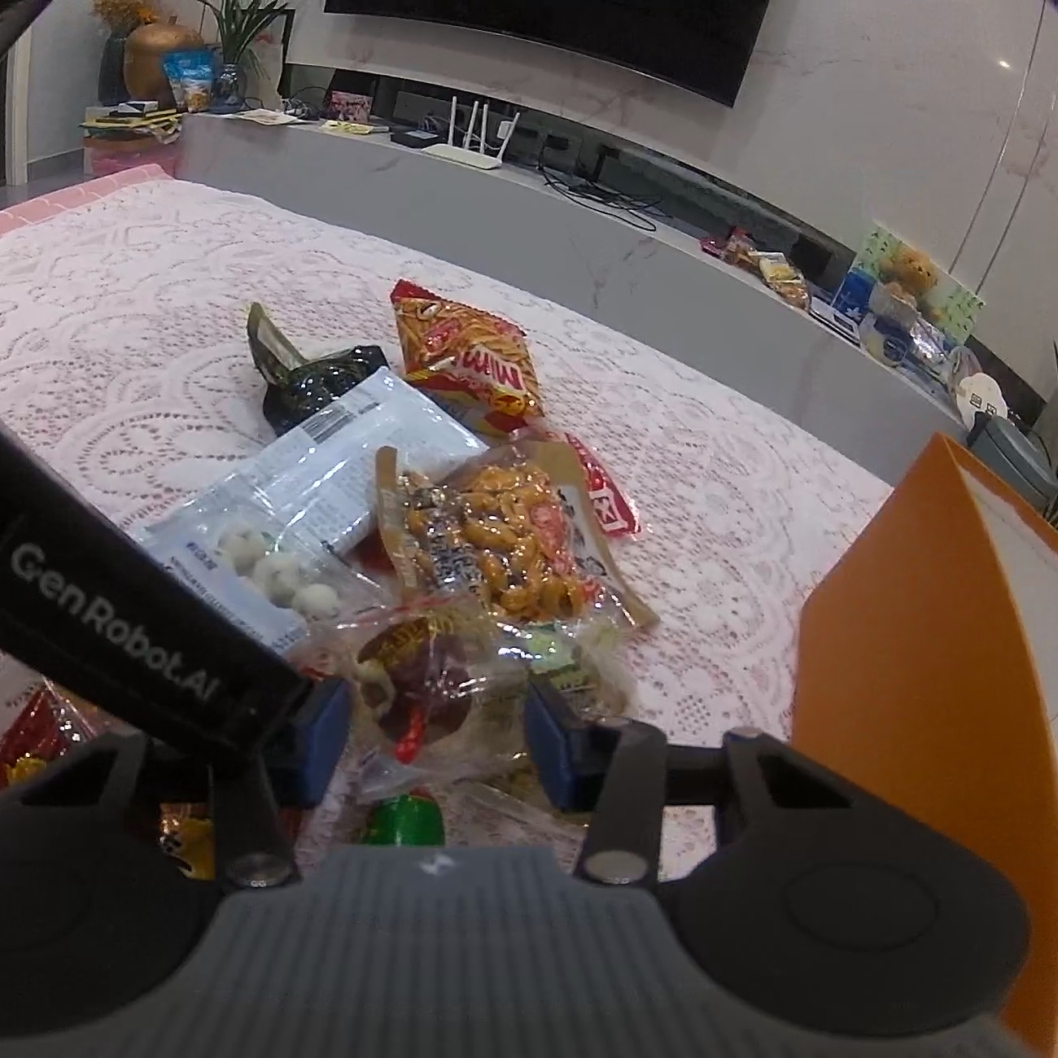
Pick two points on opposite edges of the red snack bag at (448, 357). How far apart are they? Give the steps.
Physical size ≈ 7.8 cm
Edges: (399, 337), (538, 396)
Size in the image = √((538 - 399)² + (396 - 337)²) = 151 px
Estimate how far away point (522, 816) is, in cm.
17.2
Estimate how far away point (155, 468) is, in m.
0.242
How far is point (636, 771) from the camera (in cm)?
8.1
